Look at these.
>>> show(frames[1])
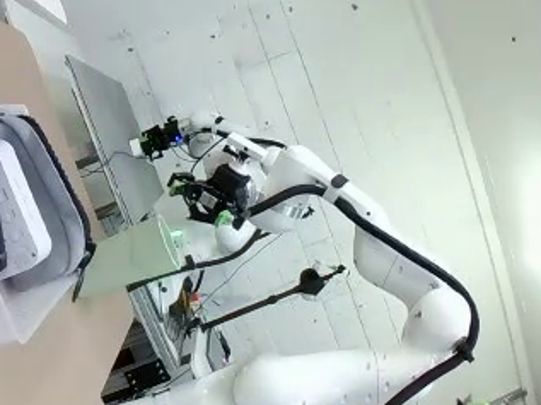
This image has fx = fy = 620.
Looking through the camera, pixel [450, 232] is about 358 cm away.
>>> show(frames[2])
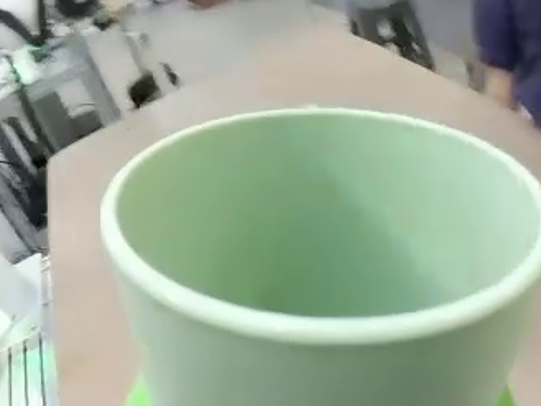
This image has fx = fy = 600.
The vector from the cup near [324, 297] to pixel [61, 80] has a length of 213 cm.
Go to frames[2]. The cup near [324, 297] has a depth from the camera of 16 cm.
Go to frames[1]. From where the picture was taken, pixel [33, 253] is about 59 cm away.
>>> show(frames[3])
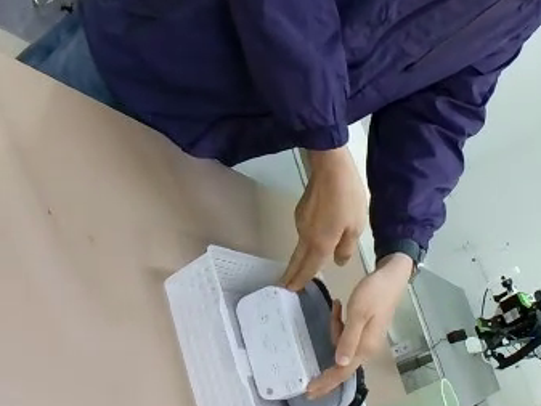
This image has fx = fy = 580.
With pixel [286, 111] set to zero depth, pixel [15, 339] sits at -15 cm.
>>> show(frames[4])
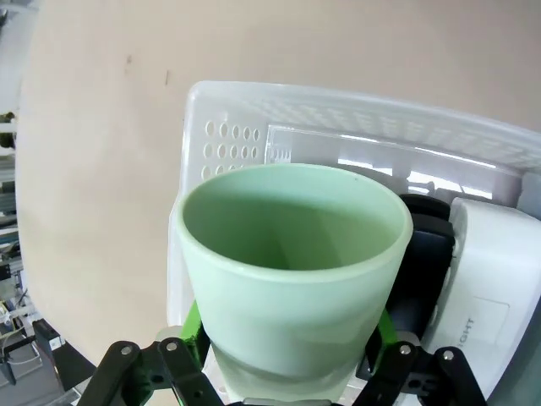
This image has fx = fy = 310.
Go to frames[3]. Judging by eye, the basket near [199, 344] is 59 cm from the camera.
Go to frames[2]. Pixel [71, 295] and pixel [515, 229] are 65 cm apart.
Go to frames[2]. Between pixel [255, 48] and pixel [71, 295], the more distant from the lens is pixel [255, 48].
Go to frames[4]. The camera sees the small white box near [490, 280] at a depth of 10 cm.
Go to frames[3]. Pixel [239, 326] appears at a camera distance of 71 cm.
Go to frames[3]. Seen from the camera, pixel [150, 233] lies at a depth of 65 cm.
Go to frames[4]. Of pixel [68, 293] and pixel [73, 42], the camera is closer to pixel [73, 42].
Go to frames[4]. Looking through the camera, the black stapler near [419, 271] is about 13 cm away.
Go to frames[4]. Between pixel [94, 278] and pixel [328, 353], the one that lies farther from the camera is pixel [94, 278].
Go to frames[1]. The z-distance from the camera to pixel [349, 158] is 351 cm.
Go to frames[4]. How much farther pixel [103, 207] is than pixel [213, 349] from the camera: 18 cm.
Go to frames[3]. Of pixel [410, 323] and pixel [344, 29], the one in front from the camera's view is pixel [344, 29].
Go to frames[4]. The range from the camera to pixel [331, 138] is 19 cm.
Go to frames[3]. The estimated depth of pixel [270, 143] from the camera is 82 cm.
